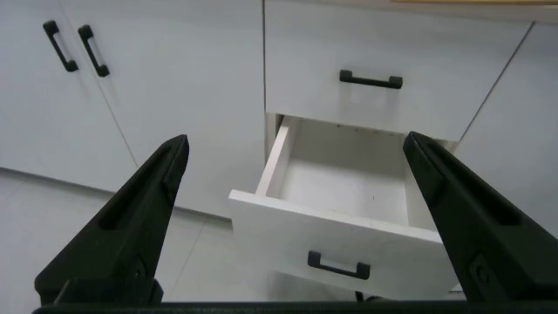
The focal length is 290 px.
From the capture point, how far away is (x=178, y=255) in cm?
88.9

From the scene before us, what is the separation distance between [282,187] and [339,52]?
31.9 cm

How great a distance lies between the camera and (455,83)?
0.463 m

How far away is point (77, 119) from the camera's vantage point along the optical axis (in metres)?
0.728

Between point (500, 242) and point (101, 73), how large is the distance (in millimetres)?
703

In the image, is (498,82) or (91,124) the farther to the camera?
(91,124)

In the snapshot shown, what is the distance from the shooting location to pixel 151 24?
0.507 meters

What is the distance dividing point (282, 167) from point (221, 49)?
0.863 feet

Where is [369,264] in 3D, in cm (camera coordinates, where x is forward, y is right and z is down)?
(46.4, 14.8, 16.7)

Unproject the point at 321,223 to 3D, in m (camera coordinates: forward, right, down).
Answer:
(0.420, 0.062, 0.090)

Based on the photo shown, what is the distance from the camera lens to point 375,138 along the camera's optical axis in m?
0.783

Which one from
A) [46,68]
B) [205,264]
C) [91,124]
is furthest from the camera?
[205,264]

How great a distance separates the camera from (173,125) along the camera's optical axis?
0.662 metres

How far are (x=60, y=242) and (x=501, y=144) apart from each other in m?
1.238

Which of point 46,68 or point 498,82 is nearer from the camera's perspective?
point 498,82

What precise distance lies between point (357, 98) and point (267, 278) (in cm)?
59.9

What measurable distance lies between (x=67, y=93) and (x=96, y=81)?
0.369ft

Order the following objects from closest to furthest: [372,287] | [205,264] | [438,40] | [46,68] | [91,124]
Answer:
[438,40] → [372,287] → [46,68] → [91,124] → [205,264]

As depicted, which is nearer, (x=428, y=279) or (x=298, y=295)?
(x=428, y=279)

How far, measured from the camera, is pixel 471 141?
529 mm

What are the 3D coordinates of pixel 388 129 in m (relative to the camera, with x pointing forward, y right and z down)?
(0.545, 0.212, -0.066)

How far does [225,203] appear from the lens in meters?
0.825

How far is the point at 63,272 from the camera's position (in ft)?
0.217
